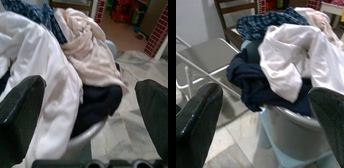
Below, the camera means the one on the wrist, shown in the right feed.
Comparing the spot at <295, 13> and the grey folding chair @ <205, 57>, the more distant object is the grey folding chair @ <205, 57>.
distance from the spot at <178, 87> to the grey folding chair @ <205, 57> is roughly 0.247 metres
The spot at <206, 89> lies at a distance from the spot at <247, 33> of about 0.432 metres.
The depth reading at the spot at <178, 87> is 0.719 metres.
